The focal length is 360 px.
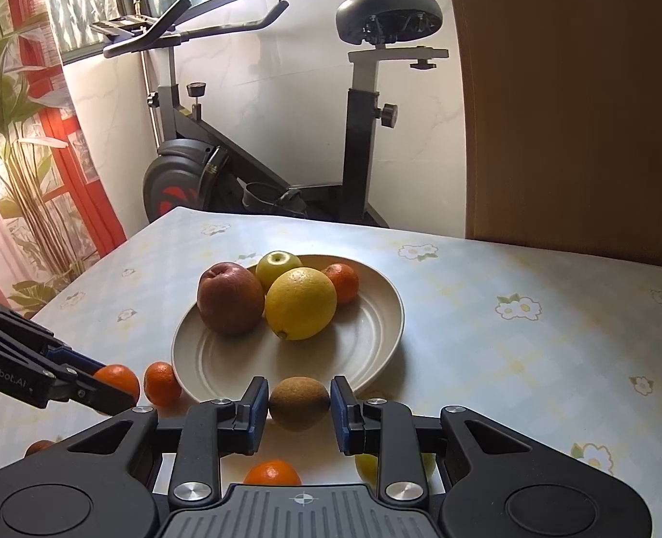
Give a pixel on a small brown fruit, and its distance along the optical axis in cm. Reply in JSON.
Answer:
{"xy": [299, 402], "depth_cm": 13.0}

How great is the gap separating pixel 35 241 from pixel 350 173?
30.89 inches

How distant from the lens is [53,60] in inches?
23.46

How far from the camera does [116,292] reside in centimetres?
43.1

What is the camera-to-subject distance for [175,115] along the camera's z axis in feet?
3.064

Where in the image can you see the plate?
(379, 346)

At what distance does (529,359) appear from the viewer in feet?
0.828

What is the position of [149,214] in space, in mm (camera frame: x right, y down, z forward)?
(-665, -214, 1216)

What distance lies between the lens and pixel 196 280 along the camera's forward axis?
420 millimetres

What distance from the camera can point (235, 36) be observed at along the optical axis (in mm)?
1007

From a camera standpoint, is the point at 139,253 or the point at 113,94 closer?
the point at 139,253

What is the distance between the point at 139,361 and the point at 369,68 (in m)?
0.681

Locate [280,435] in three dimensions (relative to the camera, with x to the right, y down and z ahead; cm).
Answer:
(-3.4, 11.6, 23.2)

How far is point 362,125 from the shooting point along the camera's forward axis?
0.751m

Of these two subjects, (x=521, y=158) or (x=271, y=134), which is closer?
(x=521, y=158)

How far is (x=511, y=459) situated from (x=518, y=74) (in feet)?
1.290

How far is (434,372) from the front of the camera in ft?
0.856

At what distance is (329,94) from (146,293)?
34.25 inches

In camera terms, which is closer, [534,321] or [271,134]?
[534,321]
